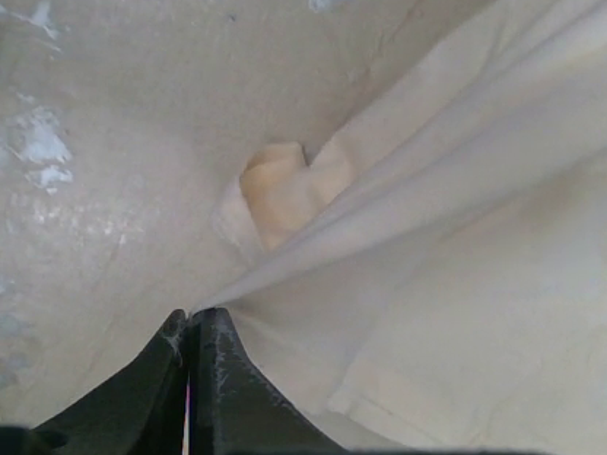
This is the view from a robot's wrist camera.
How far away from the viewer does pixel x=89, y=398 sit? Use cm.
9.0cm
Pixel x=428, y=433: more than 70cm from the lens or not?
no
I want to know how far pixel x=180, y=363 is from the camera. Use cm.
10.9cm
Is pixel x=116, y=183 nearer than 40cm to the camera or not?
yes
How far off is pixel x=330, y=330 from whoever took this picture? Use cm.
28.2cm
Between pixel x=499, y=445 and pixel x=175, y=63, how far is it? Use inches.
8.9in
